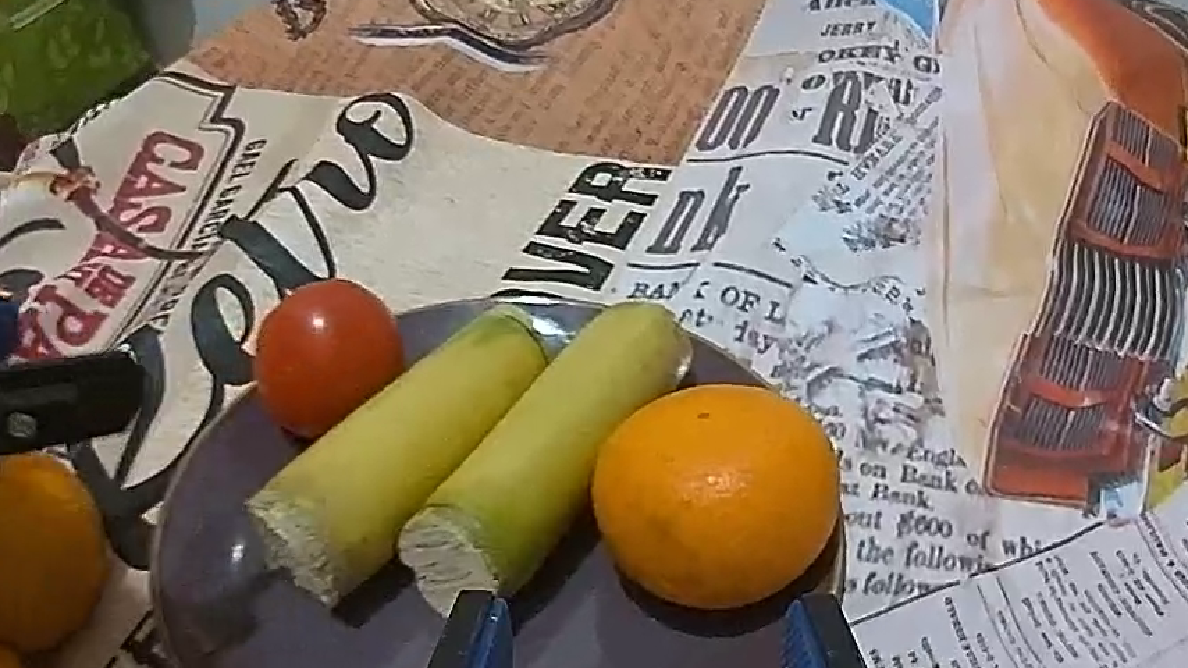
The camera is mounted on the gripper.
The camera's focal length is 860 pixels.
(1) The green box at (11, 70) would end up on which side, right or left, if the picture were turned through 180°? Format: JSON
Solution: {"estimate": "right"}
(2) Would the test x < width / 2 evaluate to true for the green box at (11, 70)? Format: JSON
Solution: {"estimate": "yes"}
